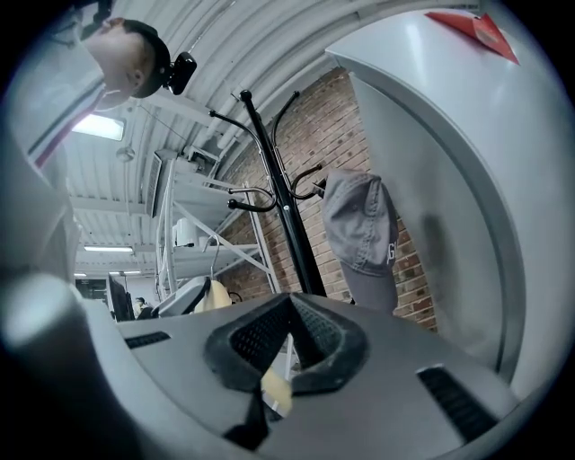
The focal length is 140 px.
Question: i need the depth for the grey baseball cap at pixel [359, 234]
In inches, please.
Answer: 7.6

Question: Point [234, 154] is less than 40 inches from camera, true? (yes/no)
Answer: no

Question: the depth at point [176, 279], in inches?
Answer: 18.4

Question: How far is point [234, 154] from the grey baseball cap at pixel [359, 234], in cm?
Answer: 177.5

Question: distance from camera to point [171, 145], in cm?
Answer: 121.6

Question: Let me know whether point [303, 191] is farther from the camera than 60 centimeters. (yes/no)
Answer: yes

